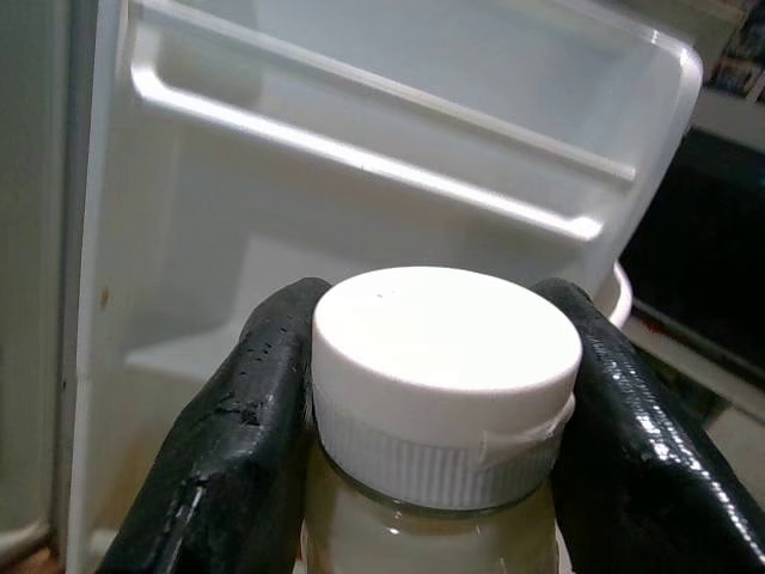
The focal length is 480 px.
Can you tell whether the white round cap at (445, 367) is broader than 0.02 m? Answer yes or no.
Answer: yes
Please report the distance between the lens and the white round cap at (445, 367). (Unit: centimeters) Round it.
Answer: About 6 cm.
